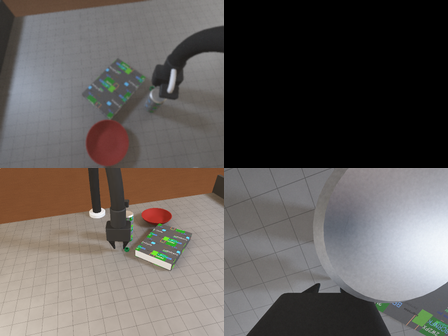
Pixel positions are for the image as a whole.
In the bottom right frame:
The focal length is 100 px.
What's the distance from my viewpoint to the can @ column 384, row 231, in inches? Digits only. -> 1.1
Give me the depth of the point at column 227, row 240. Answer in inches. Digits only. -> 6.5
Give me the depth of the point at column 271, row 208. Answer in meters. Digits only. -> 0.154
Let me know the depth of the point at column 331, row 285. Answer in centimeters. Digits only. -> 17.9
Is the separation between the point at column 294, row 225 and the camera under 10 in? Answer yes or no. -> Yes
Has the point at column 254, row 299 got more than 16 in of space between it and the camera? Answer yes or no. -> No
